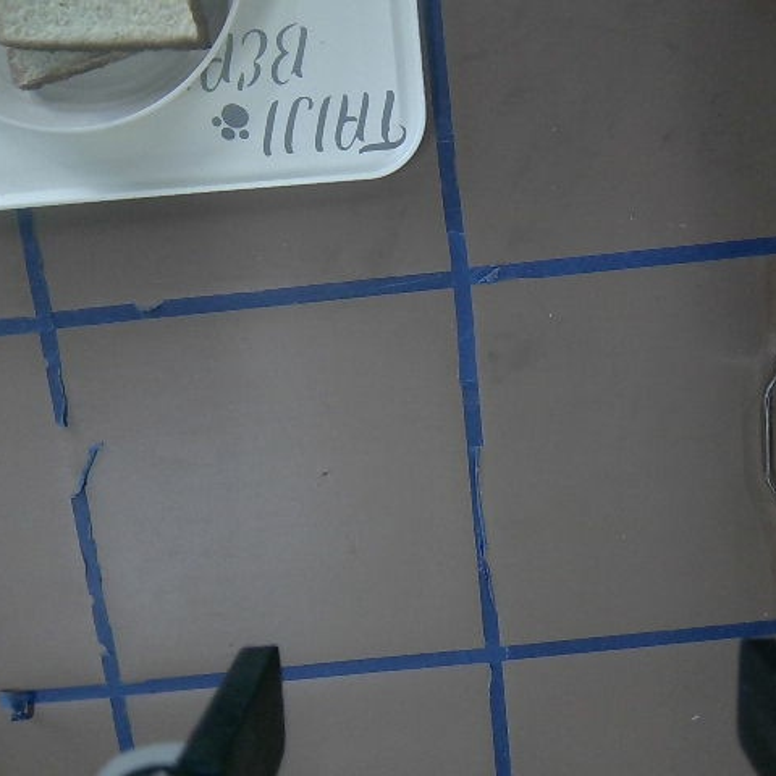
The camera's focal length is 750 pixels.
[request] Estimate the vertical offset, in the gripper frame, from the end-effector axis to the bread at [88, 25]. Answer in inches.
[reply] up: 8.5 inches
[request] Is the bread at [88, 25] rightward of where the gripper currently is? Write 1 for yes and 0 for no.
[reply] 0
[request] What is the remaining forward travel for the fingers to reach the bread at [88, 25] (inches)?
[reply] 9.5 inches
